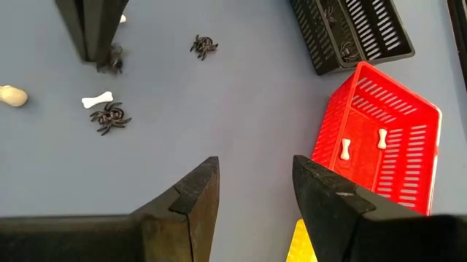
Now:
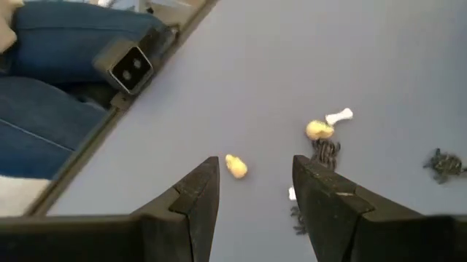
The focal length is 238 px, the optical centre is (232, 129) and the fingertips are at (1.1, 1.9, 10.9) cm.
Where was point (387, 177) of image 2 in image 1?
[167, 65]
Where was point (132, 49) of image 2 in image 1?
out of view
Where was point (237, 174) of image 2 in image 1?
[15, 102]
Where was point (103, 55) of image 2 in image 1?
out of view
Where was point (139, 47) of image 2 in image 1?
out of view
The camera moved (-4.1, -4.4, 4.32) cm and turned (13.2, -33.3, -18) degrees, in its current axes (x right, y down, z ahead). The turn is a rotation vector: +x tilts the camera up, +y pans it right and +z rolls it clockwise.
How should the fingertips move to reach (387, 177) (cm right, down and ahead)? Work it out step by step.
In image 1: (167, 65)
Lens distortion: small
Without the rotation = (167, 65) rotated by (-13.2, 33.3, 18) degrees = (322, 126)
Disparity in x = 322 - 387 = -65 px
Pixels from centre = 322 - 232 = 90 px
Depth = (focal length × move right - pixels from centre × move ahead) / disparity = (238 × (-4.1) - 90 × 4.32) / (-65) = (-975.8 - 388.8) / (-65) = -1364.6 / (-65) = 21.0 cm
Right of the camera = (x - centre x) × depth / focal length = (387 - 232) × 21.0 / 238 = 13.7 cm
Down from the camera = (y - centre y) × depth / focal length = (177 - 129) × 21.0 / 238 = 4.2 cm
From the fingertips = (right, down, depth) - fingertips = (13.7, 4.2, 21.0) - (1.1, 1.9, 10.9) = (12.6, 2.3, 10.1) cm
Would closing now pinch that exact spot? no
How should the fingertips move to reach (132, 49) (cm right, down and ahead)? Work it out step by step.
In image 1: out of view, so can't triangulate
Depth by eye ≈ 24.8 cm
Right of the camera ≈ -10.5 cm
Down from the camera ≈ -8.5 cm
From the fingertips = (right, down, depth) - fingertips = (-10.5, -8.5, 24.8) - (1.1, 1.9, 10.9) = (-11.6, -10.4, 13.9) cm
Would closing now pinch that exact spot? no
